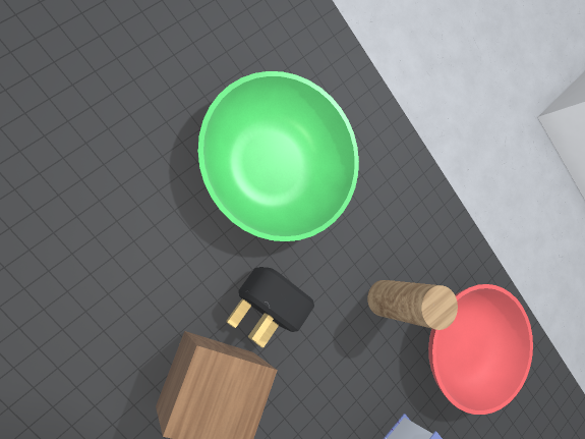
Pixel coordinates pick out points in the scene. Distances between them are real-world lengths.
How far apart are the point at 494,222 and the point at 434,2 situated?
2.077 feet

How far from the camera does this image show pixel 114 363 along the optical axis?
251 mm

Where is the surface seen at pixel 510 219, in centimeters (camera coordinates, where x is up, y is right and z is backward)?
(0.0, 63.6, -130.5)

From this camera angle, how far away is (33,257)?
0.789 feet

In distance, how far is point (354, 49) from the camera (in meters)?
0.322

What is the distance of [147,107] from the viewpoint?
0.879ft

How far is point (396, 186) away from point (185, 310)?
171 mm

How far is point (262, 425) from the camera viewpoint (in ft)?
0.915

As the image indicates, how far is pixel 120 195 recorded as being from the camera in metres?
0.259

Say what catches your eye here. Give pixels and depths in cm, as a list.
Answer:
- cube (214,394): 22.4 cm
- cylinder (414,303): 26.3 cm
- bowl (278,156): 29.1 cm
- plug (273,303): 25.1 cm

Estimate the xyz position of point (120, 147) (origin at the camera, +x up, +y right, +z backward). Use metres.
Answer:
(0.042, -0.099, -0.261)

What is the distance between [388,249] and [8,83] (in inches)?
9.92

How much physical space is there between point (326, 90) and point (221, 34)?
77 millimetres

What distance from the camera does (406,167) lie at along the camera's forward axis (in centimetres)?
33.2

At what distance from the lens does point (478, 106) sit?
50.75 inches
